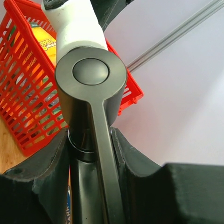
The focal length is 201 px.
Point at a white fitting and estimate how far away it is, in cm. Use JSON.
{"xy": [73, 26], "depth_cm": 13.4}
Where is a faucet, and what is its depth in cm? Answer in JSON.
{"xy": [92, 102], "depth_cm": 7.4}
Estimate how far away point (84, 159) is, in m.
0.114
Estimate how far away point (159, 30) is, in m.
0.802
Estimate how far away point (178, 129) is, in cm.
68.9
